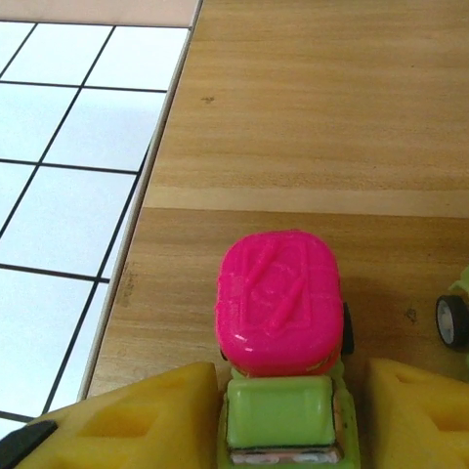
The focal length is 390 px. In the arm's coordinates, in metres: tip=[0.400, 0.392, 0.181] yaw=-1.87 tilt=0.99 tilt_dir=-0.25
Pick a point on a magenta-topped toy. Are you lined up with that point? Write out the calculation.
Magenta-topped toy: at (280, 303)
Spot straight below the gripper: (288, 380)
Error right in the image ~ 0.001 m
Error up in the image ~ 0.009 m
Image right, in the arm's axes = (cos(yaw), sin(yaw)) = (cos(-1.87), sin(-1.87)) = (-0.295, -0.956)
Image up, in the arm's axes = (-sin(yaw), cos(yaw)) = (0.956, -0.295)
Move = error right * image right + error up * image up = 0.001 * (-0.295, -0.956) + 0.009 * (0.956, -0.295) = (0.008, -0.004) m
Goal = tip + move = (0.400, 0.392) + (0.008, -0.004) = (0.408, 0.388) m
Distance to move = sqrt(0.008**2 + (-0.004)**2) = 0.009 m
Lined up (within 0.02 m)? 0.009 < 0.02, so yes
